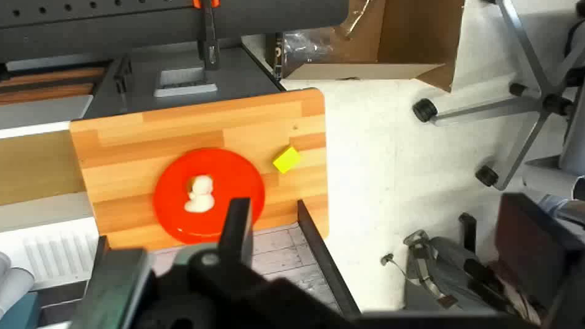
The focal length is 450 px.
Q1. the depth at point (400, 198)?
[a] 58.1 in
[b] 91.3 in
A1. [a] 58.1 in

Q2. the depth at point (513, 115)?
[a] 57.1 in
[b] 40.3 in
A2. [a] 57.1 in

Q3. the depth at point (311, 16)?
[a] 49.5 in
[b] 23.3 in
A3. [b] 23.3 in

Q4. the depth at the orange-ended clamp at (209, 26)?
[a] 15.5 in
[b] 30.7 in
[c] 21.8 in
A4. [c] 21.8 in

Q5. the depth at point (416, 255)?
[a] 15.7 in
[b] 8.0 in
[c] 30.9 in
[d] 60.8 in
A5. [d] 60.8 in

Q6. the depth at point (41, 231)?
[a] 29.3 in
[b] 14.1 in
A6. [a] 29.3 in

